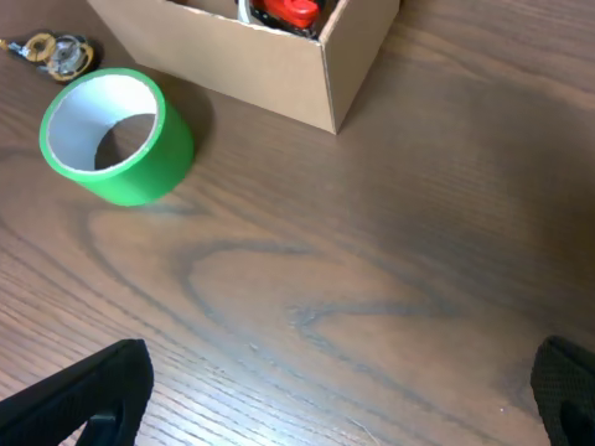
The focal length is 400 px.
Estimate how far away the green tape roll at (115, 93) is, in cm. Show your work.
Physical size ~ 9.9 cm
Edge pixels: (71, 83), (158, 197)
Size in pixels = sqrt((158 - 71)**2 + (197 - 83)**2) = 143 px
Depth = focal length * physical size / size in pixels = 400 * 9.9 / 143 = 27.7 cm
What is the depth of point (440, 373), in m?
0.256
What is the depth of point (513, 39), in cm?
33.3
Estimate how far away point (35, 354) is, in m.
0.276
